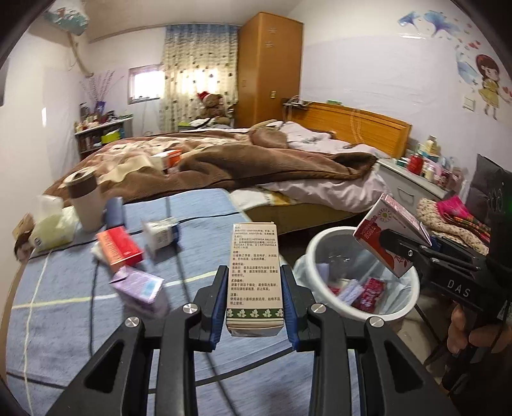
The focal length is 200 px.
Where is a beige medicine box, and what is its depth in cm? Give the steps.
Location: (254, 275)
Edge pixels: (228, 279), (280, 279)
Apparent size = 280 - 228 = 52 px
True size ≈ 2.8 cm
Depth = focal length × true size / apparent size = 200 × 2.8 / 52 = 10.8 cm
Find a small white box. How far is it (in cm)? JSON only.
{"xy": [159, 233], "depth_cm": 30.3}
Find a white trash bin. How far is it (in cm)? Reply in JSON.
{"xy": [323, 243], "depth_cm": 38.3}
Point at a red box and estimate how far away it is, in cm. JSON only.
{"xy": [119, 248], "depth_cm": 27.2}
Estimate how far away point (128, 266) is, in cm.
26.1
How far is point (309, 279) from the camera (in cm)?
29.9
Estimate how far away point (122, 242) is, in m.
0.286
